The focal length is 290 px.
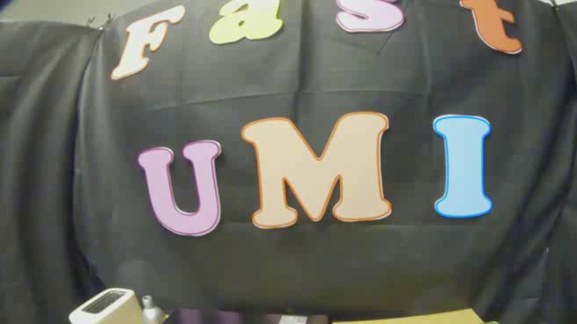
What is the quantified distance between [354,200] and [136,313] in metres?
0.706

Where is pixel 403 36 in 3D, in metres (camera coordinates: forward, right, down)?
(0.697, 0.288, -0.426)

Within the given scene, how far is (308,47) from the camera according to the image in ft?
2.429

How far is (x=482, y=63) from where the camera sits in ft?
2.133

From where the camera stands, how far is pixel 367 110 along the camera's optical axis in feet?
2.306

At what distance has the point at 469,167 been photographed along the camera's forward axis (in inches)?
25.55

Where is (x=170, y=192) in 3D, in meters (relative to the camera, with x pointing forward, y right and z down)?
(0.804, -0.350, 0.084)

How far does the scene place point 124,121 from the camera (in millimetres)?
846

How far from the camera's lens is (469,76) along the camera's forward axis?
25.93 inches

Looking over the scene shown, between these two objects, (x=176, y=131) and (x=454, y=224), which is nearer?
(x=454, y=224)

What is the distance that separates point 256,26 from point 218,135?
0.388 meters

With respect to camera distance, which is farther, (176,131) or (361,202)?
(176,131)

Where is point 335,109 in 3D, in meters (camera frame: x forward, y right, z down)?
(0.718, 0.112, -0.155)

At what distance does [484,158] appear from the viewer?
642 millimetres

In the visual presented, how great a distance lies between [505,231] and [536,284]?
305 millimetres

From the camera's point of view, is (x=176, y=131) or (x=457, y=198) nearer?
(x=457, y=198)

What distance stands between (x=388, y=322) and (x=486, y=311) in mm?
352

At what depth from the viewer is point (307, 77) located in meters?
0.735

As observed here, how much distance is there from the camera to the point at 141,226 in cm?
82.4

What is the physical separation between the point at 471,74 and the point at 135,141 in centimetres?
100.4

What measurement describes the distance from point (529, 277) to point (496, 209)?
13.46 inches
